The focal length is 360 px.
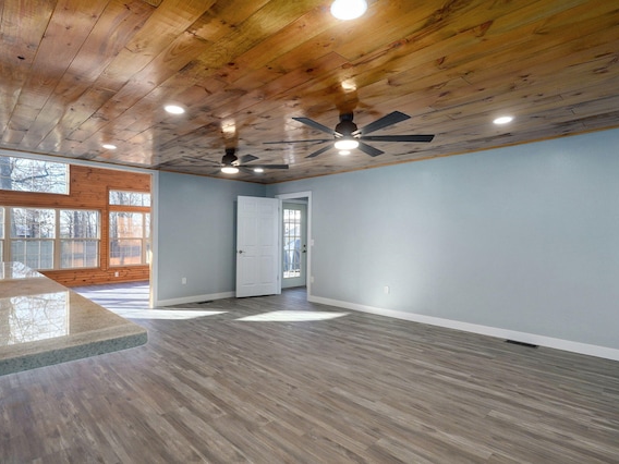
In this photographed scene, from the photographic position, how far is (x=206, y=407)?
258cm

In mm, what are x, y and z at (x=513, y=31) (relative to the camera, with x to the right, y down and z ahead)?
(1096, -1080, 1941)

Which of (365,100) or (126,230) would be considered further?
(126,230)

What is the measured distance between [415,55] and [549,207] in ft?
9.76

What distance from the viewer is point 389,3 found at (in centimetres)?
169

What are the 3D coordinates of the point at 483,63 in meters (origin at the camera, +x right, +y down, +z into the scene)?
(1.11, -1.08, 2.31)

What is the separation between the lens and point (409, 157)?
5076 millimetres

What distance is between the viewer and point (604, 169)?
3804 millimetres

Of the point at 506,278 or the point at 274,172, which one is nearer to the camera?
the point at 506,278

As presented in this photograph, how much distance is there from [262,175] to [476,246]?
3843 mm

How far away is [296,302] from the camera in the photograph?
658 cm

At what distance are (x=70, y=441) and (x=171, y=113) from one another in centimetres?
259

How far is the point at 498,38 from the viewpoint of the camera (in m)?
2.01

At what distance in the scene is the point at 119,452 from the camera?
203 centimetres

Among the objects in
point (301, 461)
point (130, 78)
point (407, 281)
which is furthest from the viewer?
point (407, 281)

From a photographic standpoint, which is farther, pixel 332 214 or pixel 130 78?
pixel 332 214

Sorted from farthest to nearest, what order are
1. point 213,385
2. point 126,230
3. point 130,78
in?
point 126,230 → point 213,385 → point 130,78

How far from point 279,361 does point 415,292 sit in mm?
2540

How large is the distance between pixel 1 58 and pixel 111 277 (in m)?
7.42

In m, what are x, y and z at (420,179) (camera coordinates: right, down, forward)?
(1.61, -0.77, 5.24)

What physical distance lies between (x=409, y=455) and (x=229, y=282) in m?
5.32

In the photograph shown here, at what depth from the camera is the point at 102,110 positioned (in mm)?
3115

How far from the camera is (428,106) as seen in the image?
3.06 metres
